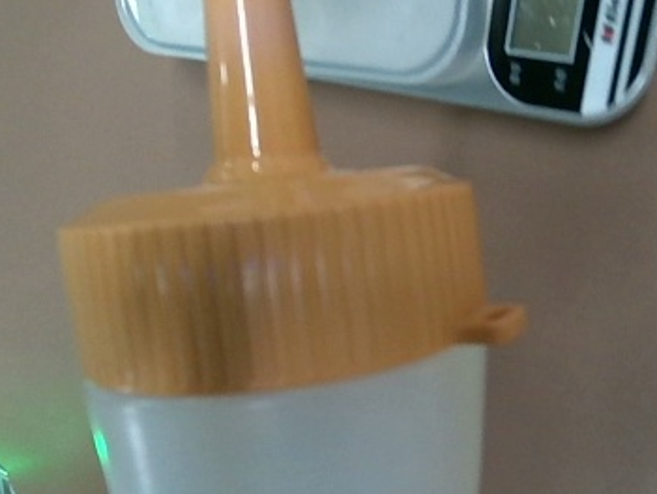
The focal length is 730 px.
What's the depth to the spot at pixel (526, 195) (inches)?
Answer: 9.8in.
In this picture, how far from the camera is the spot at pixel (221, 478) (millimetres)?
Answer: 76mm.
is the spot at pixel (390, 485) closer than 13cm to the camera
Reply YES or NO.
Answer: YES.
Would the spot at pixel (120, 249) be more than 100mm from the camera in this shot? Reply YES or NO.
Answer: NO.
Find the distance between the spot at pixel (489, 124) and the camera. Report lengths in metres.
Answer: 0.253m.
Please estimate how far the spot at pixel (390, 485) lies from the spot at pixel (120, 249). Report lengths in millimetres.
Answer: 38mm.
